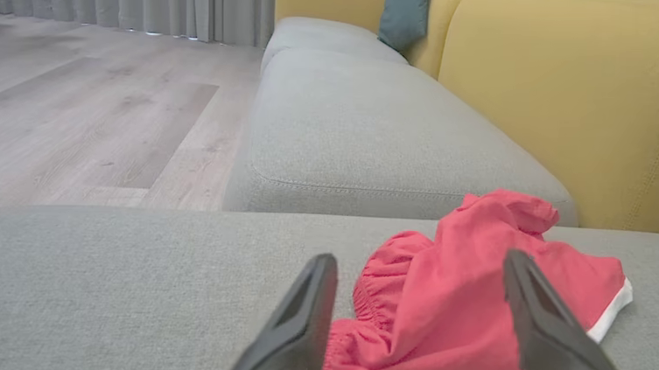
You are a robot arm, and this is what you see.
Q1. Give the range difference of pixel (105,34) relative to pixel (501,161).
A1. around 8.4ft

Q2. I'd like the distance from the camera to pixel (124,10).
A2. around 11.4ft

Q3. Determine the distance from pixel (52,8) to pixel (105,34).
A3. around 1.7ft

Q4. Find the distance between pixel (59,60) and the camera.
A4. around 7.9ft

